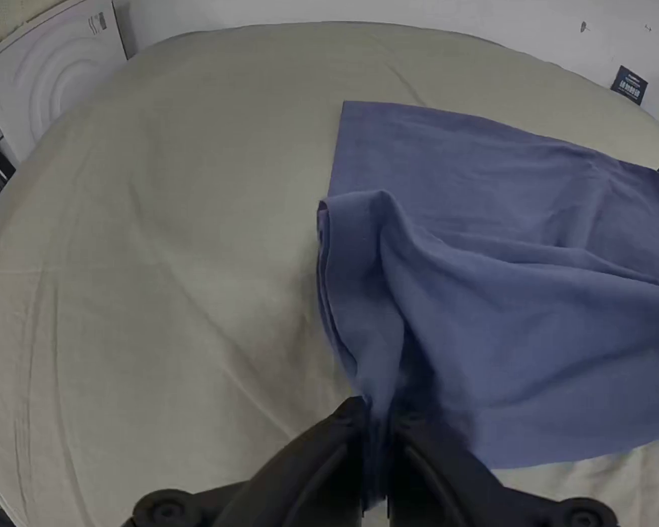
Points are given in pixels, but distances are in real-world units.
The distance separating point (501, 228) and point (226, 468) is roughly 23 centimeters.
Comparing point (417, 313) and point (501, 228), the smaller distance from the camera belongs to point (417, 313).
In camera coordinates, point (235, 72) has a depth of 37 centimeters.
